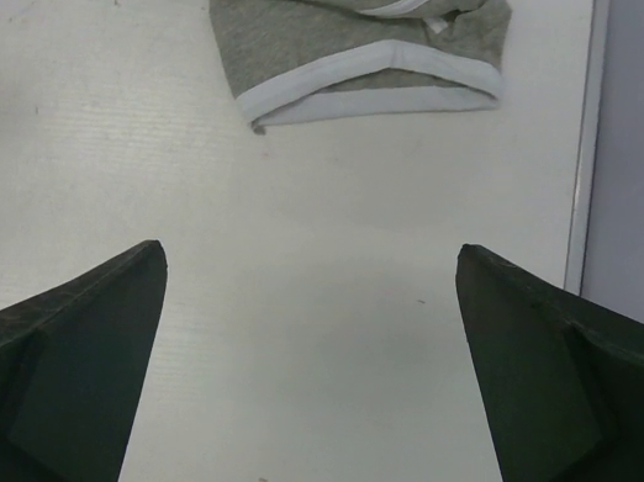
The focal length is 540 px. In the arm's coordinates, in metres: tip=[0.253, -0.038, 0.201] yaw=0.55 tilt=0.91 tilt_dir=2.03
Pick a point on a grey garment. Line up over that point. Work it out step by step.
Grey garment: at (358, 19)
Spot straight below the gripper: (277, 223)
Error right in the image ≈ 0.053 m
Error up in the image ≈ 0.134 m
Image right, in the arm's axes = (cos(yaw), sin(yaw)) = (cos(0.55), sin(0.55)) = (0.853, 0.523)
Image up, in the arm's axes = (-sin(yaw), cos(yaw)) = (-0.523, 0.853)
Move = error right * image right + error up * image up = 0.053 * (0.853, 0.523) + 0.134 * (-0.523, 0.853) = (-0.025, 0.142) m
Goal = tip + move = (0.253, -0.038) + (-0.025, 0.142) = (0.228, 0.104) m
Length of the move = sqrt((-0.025)^2 + 0.142^2) = 0.144 m
Already lined up (within 0.02 m)? 0.144 >= 0.02, so no
